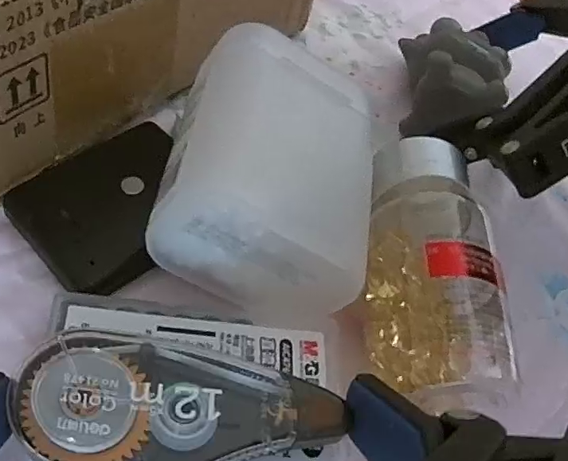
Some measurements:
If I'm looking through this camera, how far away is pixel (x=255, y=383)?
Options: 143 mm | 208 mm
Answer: 143 mm
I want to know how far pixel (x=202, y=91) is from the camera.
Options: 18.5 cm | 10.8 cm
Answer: 18.5 cm
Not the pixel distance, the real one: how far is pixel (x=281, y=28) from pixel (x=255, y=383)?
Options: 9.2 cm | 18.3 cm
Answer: 18.3 cm
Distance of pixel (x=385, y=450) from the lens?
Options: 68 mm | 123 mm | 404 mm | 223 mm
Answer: 123 mm
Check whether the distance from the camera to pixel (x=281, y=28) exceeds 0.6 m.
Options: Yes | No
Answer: No
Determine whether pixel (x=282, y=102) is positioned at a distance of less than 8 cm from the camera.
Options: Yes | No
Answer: No
